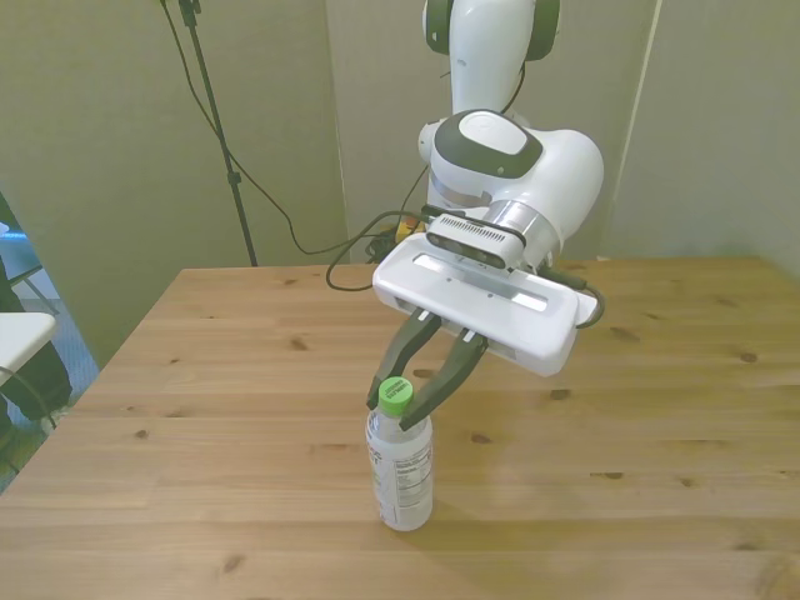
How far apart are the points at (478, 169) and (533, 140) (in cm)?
6.1
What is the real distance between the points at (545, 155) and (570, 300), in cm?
16.5
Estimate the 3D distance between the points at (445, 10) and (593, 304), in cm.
54.1
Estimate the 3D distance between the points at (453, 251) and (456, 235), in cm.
1.7
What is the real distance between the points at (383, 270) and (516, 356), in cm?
15.7
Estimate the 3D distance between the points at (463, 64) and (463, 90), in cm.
3.1
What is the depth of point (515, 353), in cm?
42.6
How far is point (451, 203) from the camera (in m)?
0.532
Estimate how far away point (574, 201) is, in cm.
47.2
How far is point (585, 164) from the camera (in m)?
0.485
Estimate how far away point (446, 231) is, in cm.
48.4
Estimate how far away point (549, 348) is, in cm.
38.8
